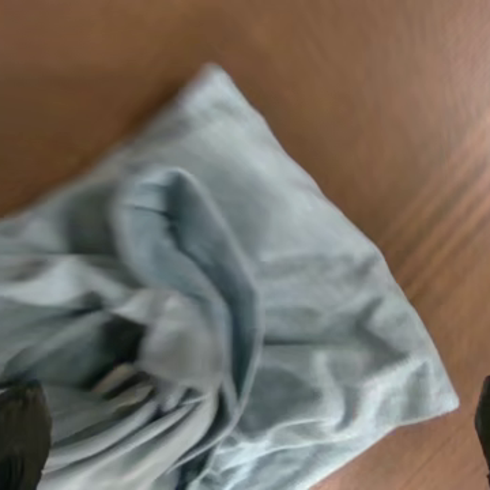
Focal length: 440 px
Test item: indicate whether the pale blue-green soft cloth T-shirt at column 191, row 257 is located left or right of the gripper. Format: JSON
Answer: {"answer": "left"}
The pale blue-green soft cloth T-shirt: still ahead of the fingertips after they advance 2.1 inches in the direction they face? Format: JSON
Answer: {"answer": true}
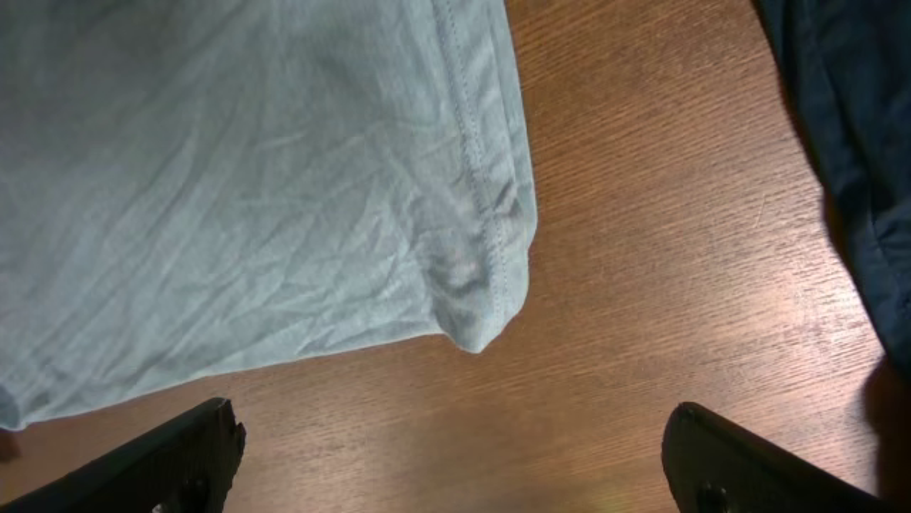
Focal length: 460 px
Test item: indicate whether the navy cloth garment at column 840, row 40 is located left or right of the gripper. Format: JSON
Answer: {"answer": "right"}
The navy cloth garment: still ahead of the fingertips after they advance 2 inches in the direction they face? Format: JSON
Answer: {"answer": true}
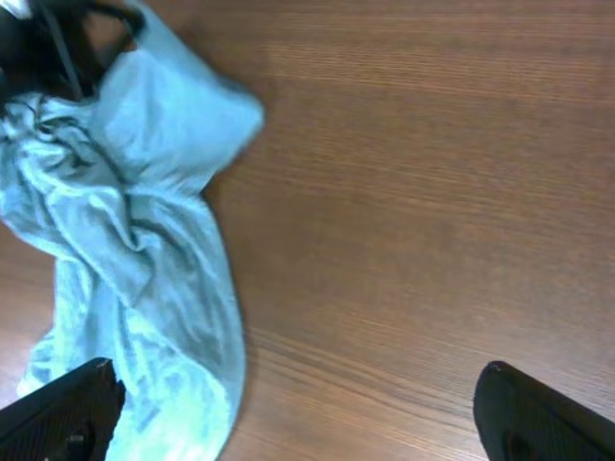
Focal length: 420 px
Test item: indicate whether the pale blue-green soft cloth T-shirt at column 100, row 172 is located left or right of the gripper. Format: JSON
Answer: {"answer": "left"}
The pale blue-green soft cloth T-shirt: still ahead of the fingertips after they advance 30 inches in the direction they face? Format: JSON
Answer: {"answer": false}
